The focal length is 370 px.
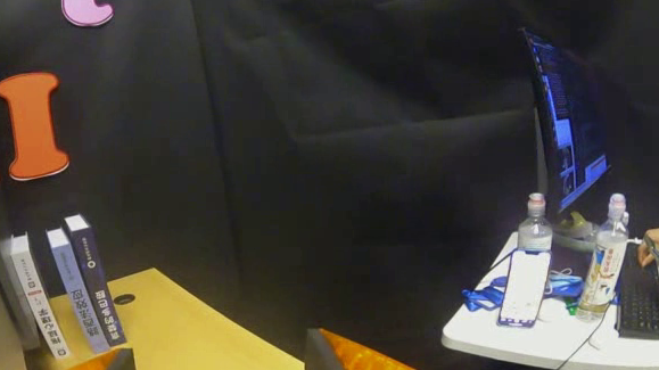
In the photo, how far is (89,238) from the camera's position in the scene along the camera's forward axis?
20.32 inches

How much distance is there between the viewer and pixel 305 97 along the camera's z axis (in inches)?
38.27

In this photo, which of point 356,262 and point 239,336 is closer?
point 239,336

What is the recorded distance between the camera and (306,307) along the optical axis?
109.2 centimetres

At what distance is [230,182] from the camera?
3.604ft

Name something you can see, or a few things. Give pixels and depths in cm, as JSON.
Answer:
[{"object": "wooden counter", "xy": [183, 366], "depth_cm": 52.0}]

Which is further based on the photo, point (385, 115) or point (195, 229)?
point (195, 229)

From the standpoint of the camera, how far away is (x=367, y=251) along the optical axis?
0.984 m

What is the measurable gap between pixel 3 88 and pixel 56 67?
16.4 cm

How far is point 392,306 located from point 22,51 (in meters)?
1.288

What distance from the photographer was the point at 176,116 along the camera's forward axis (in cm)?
98.2

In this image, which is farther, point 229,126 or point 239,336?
point 229,126

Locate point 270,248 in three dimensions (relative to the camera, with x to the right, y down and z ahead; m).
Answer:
(-0.178, 0.225, 1.096)

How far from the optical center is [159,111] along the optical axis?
3.091ft

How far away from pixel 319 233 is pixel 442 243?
352 millimetres

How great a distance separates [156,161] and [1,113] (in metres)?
0.469

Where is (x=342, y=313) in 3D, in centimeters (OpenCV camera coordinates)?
(5.9, 43.8, 104.9)

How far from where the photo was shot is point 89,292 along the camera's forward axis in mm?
511
